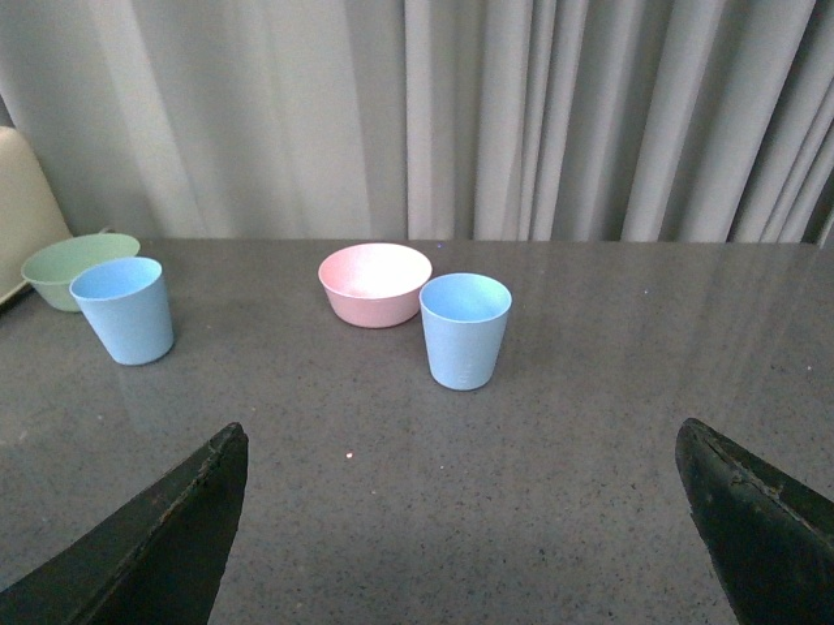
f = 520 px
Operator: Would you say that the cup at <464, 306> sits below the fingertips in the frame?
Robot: No
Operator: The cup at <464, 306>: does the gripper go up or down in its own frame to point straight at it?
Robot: Down
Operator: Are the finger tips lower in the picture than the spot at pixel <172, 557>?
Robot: No
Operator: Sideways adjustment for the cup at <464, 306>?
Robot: Right 3.4 cm
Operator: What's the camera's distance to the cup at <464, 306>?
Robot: 47.8 cm
